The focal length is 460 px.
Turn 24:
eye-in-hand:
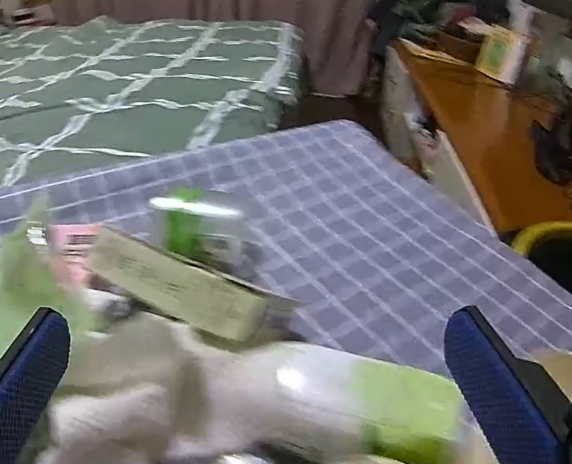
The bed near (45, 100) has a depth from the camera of 1.122 metres.
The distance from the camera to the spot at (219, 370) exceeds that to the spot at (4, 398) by 0.155 metres.
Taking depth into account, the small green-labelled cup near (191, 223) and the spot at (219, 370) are 0.140 metres apart.
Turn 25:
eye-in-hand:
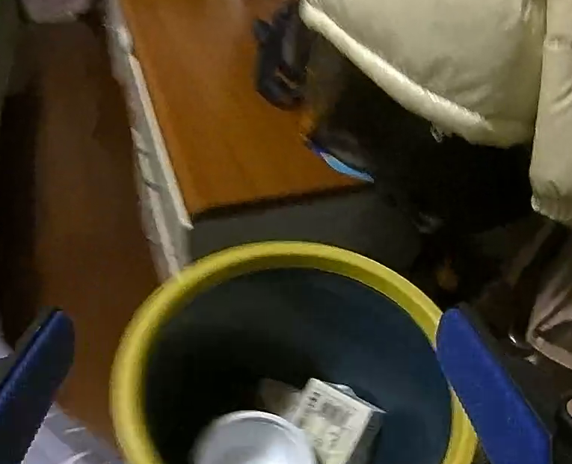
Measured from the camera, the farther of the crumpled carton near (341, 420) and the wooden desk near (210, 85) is the wooden desk.
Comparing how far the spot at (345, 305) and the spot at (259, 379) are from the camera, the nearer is the spot at (345, 305).
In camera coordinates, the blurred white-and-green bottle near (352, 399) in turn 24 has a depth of 0.202 metres.
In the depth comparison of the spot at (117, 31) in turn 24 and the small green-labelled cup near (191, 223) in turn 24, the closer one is the small green-labelled cup near (191, 223) in turn 24.
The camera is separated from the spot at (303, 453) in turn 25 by 0.358 metres.
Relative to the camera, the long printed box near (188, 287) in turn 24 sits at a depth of 0.248 metres.
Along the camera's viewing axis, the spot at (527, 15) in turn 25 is 0.252 metres out.
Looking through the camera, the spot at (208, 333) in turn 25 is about 0.347 metres away.
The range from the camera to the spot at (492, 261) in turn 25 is 0.571 metres.
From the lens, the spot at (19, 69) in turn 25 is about 1.862 metres away.
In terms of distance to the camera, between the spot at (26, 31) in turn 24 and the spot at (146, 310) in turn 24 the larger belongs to the spot at (26, 31) in turn 24.
